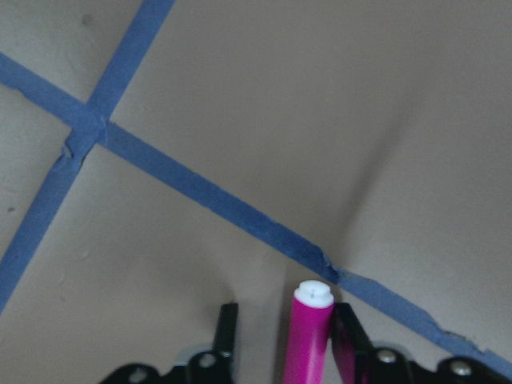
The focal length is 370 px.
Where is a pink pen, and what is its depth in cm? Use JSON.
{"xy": [314, 300], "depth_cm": 14.0}
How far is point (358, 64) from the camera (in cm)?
14.0
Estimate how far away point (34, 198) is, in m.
0.145
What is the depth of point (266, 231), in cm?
14.9
